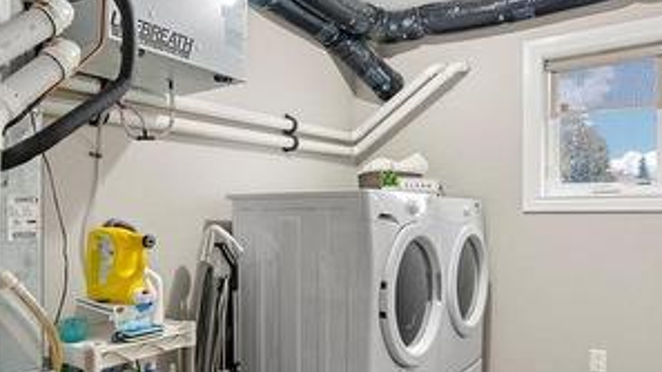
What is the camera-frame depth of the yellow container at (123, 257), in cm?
154.9
